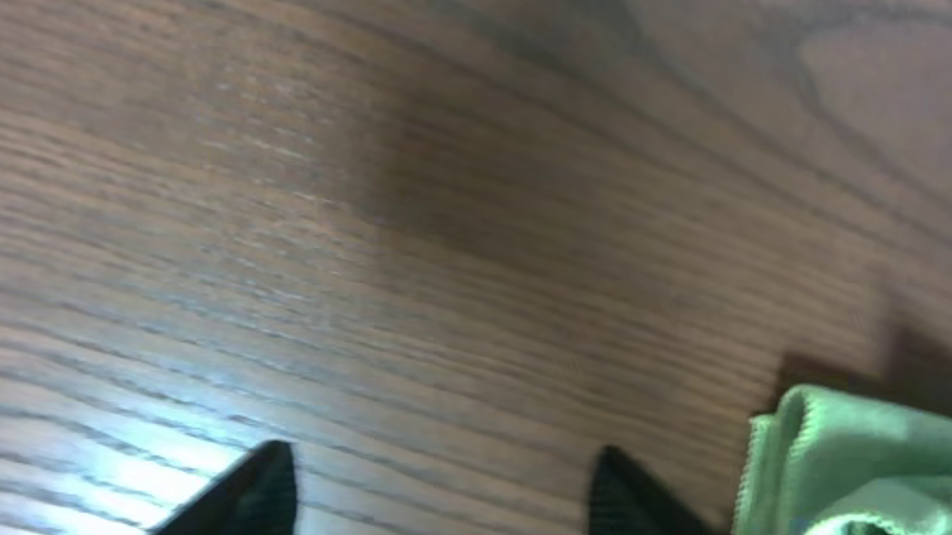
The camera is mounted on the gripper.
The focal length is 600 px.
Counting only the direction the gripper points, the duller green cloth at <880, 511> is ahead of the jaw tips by 5.5 centimetres.
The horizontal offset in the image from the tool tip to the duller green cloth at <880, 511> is 13.2 centimetres to the right.
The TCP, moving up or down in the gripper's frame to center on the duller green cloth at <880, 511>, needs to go 7.2 centimetres down.
